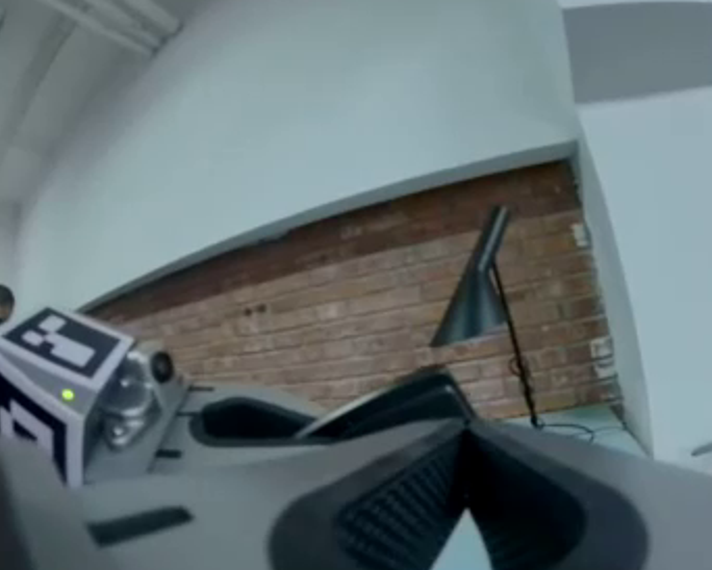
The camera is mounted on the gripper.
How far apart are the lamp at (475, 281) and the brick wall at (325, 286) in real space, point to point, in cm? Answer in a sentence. The lamp at (475, 281) and the brick wall at (325, 286) sit about 55.1 cm from each other.
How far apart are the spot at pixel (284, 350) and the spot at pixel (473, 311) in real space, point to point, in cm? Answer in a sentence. The spot at pixel (284, 350) and the spot at pixel (473, 311) sit about 72.3 cm from each other.
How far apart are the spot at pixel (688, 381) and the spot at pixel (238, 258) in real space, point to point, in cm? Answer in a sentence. The spot at pixel (688, 381) and the spot at pixel (238, 258) sit about 134.7 cm from each other.
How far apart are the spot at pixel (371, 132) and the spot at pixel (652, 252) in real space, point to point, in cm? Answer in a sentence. The spot at pixel (371, 132) and the spot at pixel (652, 252) sit about 72.5 cm from each other.
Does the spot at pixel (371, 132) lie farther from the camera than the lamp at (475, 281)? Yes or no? yes
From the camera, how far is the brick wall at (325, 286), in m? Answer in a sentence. The brick wall at (325, 286) has a depth from the camera of 0.983 m.
